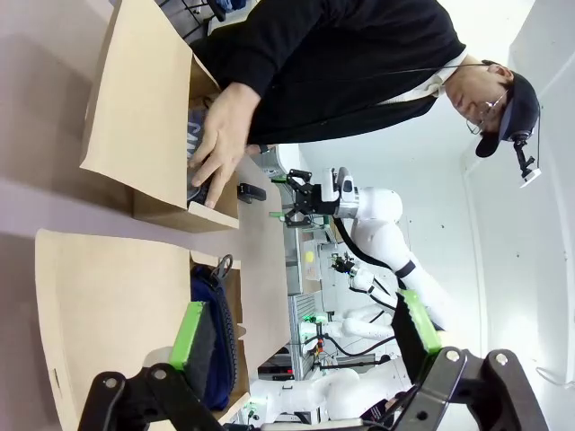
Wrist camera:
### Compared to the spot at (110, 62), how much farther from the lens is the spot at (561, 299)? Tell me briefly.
About 1.8 metres further away.

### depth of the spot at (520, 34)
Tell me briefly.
Somewhere near 2.1 metres.

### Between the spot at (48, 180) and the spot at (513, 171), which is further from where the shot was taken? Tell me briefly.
Farther: the spot at (513, 171)

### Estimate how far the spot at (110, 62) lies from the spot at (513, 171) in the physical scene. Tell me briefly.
Straight line: 3.5 metres.

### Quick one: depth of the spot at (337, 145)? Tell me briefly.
Somewhere near 3.4 metres.

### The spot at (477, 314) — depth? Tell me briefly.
Somewhere near 3.2 metres.

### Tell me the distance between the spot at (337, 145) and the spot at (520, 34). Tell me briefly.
Around 2.3 metres.

